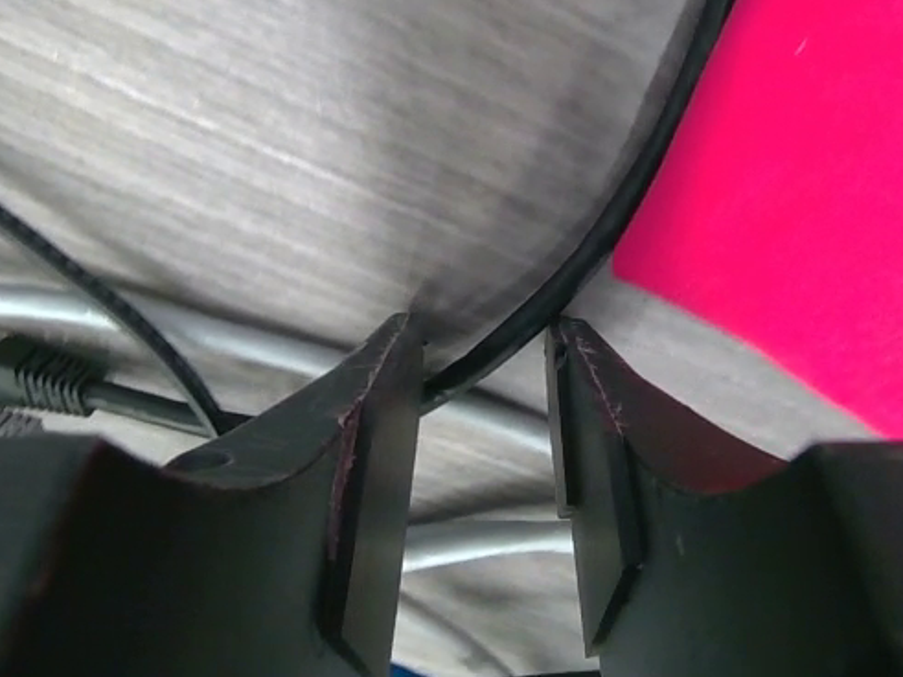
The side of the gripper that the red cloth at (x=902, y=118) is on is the right.
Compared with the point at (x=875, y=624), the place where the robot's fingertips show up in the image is higher.
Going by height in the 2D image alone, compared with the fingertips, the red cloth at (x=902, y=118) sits higher.
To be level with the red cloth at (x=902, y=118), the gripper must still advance 0.008 meters.
